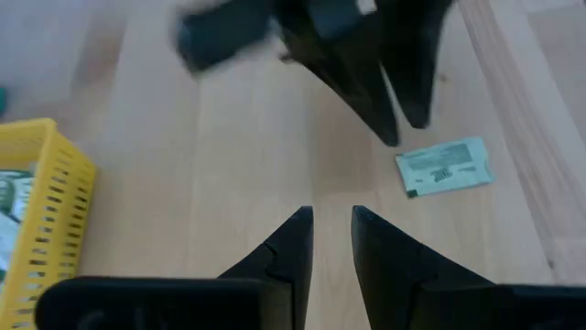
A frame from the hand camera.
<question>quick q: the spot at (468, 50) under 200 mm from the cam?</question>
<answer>No</answer>
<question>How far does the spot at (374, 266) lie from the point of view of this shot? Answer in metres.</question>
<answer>About 0.077 m.</answer>
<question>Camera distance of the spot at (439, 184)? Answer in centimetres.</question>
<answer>That's 20.3 cm.</answer>
